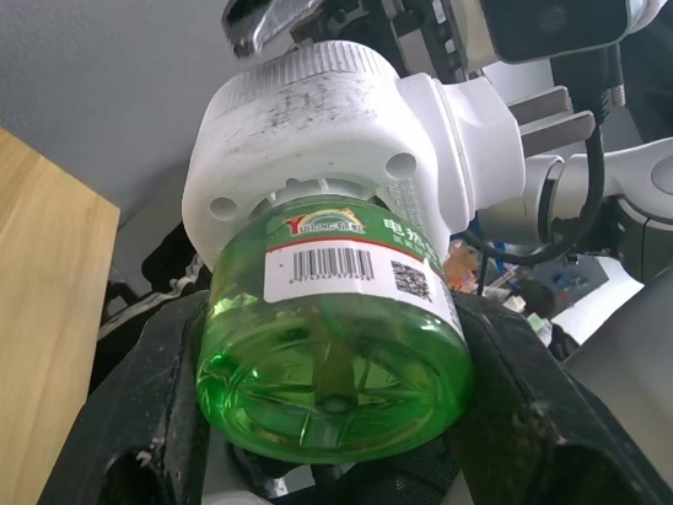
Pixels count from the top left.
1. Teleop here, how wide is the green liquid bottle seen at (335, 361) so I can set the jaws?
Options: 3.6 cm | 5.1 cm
3.6 cm
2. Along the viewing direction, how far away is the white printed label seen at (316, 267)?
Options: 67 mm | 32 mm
67 mm
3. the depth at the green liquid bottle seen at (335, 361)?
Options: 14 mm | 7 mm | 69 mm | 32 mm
69 mm
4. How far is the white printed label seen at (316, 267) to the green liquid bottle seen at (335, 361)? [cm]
1.4 cm
